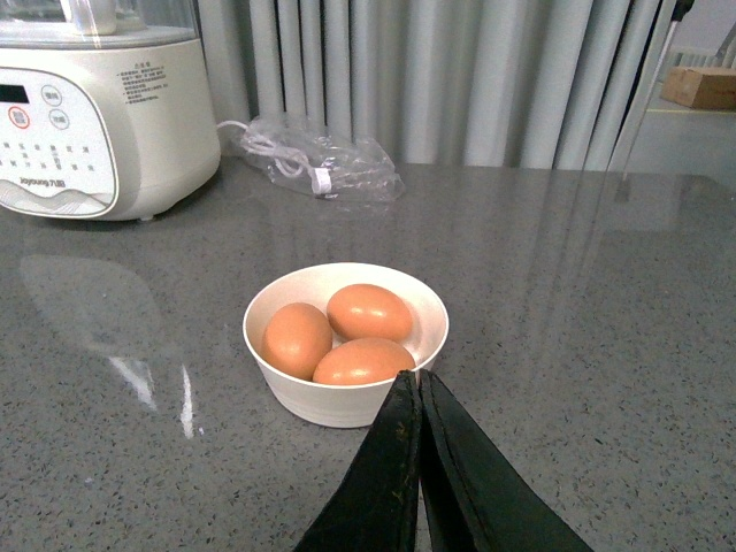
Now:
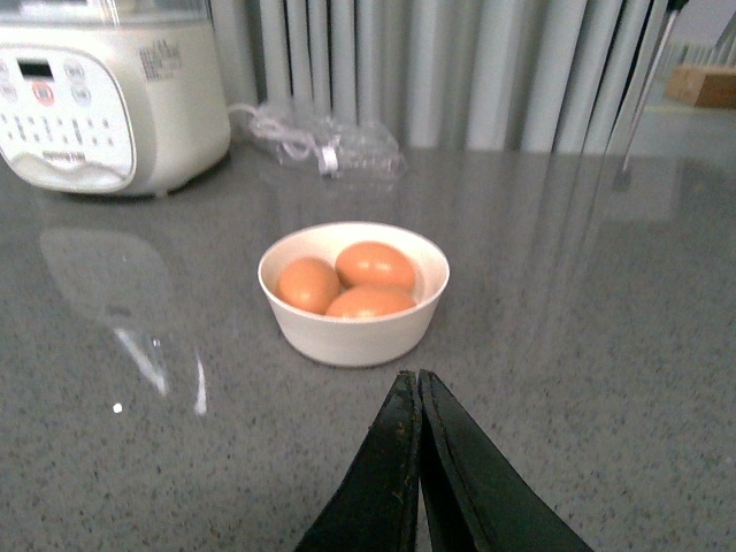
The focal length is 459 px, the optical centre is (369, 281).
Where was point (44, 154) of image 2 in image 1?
[21, 180]
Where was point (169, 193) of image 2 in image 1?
[155, 216]
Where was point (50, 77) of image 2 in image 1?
[25, 102]
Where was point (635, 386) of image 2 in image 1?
[648, 449]
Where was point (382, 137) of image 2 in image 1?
[377, 156]
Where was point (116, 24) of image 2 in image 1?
[96, 44]
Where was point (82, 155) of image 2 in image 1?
[61, 182]
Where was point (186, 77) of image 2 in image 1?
[172, 98]
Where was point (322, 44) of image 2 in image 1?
[315, 57]
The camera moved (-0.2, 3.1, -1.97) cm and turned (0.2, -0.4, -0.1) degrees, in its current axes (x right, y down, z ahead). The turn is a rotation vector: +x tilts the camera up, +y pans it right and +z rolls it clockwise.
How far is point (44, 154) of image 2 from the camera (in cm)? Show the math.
Same point in image 1: (21, 180)
Lens distortion: small
Corrected for the turn = (21, 180) rotated by (-0.2, 0.4, 0.1) degrees = (26, 182)
Disparity in y = 182 - 154 = 28 px
Pixels from centre = 182 - 281 = -99 px
Depth = (focal length × move down - pixels from centre × move ahead) / disparity = (459 × 3.1 - (-99) × (-1.97)) / 28 = (1422.9 - 195.03) / 28 = 1227.87 / 28 = 43.9 cm
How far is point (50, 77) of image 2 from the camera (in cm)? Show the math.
Same point in image 1: (25, 102)
Lens distortion: small
Corrected for the turn = (25, 102) rotated by (-0.2, 0.4, 0.1) degrees = (31, 104)
Disparity in y = 104 - 77 = 27 px
Pixels from centre = 104 - 281 = -177 px
Depth = (focal length × move down - pixels from centre × move ahead) / disparity = (459 × 3.1 - (-177) × (-1.97)) / 27 = (1422.9 - 348.69) / 27 = 1074.21 / 27 = 39.8 cm
